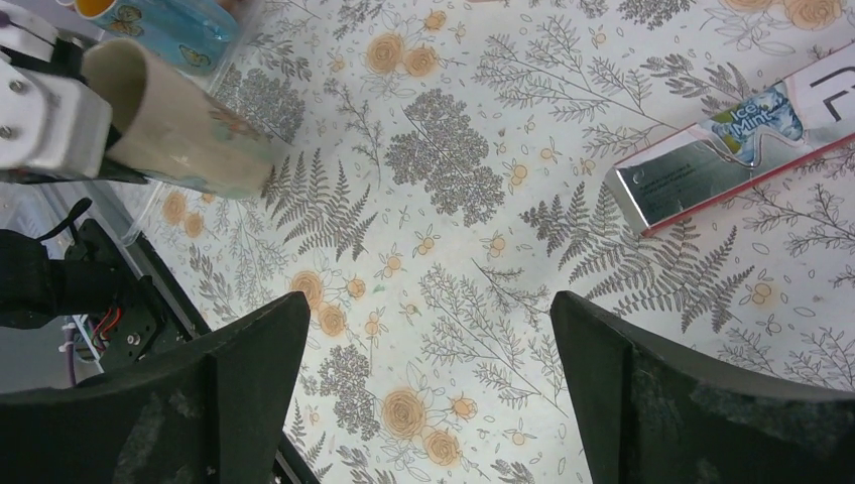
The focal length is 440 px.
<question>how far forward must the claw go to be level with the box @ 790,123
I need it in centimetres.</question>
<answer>13.2 centimetres.</answer>
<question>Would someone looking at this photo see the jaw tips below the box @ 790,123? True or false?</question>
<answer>True.</answer>
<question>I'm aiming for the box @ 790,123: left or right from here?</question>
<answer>Right.</answer>
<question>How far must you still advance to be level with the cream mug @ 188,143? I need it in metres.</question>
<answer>0.190 metres.</answer>
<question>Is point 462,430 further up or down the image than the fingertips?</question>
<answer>Down.</answer>
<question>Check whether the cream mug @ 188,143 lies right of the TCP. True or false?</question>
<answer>False.</answer>
